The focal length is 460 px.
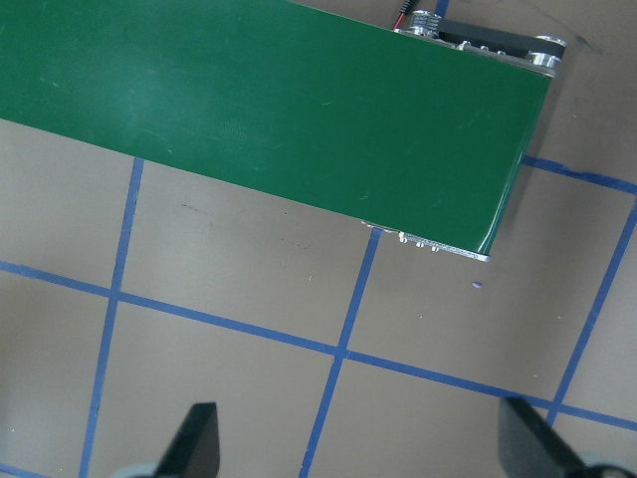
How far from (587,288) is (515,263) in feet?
0.261

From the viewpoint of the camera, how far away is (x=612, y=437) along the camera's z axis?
49.8 cm

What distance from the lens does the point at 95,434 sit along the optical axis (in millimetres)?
517

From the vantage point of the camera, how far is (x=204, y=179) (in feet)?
1.496

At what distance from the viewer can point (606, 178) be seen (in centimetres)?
44.4

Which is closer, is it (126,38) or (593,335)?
(126,38)

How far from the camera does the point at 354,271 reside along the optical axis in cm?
47.0

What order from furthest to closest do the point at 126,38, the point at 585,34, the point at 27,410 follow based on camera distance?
the point at 27,410 → the point at 585,34 → the point at 126,38

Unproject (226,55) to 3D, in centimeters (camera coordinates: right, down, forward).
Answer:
(-7.7, -14.6, 36.7)

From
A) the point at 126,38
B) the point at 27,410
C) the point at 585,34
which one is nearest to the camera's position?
the point at 126,38

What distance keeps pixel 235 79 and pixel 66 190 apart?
224 millimetres

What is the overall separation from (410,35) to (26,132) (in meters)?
0.376

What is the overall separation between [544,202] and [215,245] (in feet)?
1.082

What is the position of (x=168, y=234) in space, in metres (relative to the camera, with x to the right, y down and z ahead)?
(-0.156, -0.004, 0.468)

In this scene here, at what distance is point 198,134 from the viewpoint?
14.82 inches

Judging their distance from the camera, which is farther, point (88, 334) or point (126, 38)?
point (88, 334)

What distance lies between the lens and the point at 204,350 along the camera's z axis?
49.2 centimetres

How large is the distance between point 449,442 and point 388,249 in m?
0.229

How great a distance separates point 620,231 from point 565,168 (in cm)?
8.6

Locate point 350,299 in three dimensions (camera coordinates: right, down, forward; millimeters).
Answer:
(29, 63, 475)

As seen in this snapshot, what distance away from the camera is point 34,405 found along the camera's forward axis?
0.512 metres

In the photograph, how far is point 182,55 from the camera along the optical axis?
0.367 m
